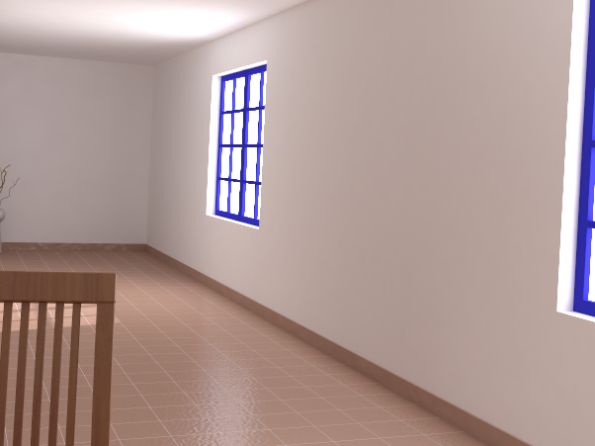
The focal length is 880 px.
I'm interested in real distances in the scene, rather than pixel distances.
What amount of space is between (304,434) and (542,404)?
111 centimetres

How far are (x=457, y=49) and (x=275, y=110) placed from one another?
2.80m

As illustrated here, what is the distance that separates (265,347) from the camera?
6.12 m

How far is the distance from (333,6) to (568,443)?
138 inches

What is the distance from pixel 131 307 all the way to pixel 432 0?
3961 mm

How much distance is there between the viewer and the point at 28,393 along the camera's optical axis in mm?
4695

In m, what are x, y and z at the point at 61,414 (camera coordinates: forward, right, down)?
(4.34, -1.15, 0.94)

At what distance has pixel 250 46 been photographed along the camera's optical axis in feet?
25.5

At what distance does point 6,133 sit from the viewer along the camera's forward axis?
11111mm

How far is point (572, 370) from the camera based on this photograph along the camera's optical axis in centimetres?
364

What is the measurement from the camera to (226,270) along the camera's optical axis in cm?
830

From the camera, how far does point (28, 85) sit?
36.6 feet

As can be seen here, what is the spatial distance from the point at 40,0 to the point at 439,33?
377cm

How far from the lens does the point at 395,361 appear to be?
16.7 feet

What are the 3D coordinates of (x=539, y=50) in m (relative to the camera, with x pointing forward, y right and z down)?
(3.87, 1.08, -0.77)

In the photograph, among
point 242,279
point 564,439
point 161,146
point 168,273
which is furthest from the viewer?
point 161,146

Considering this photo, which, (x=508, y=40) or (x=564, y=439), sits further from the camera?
(x=508, y=40)

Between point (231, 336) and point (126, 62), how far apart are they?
20.1 feet

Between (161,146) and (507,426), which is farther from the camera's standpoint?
(161,146)

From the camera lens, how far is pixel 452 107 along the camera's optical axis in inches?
179

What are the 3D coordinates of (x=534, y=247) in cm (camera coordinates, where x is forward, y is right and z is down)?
(389, 105, 11)

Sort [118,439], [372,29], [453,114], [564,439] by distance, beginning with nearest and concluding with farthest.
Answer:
[564,439] → [118,439] → [453,114] → [372,29]
